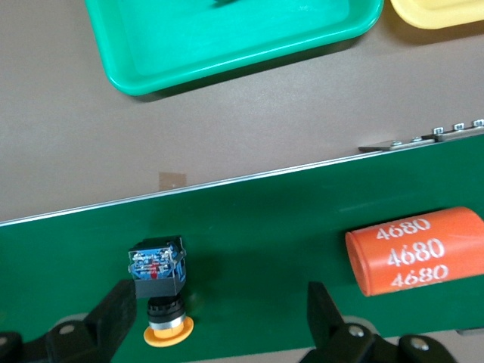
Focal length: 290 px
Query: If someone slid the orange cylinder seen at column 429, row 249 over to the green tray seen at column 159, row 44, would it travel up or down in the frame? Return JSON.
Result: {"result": "up"}
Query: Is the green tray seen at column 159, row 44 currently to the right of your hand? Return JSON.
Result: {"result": false}
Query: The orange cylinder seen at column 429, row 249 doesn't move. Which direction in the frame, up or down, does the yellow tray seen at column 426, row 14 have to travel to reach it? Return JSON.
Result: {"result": "down"}
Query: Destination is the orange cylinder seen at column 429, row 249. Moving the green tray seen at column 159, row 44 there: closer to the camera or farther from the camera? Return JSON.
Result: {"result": "closer"}
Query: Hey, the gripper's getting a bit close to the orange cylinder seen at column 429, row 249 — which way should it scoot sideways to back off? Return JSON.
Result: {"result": "left"}
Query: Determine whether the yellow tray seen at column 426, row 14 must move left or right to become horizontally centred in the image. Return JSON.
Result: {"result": "left"}
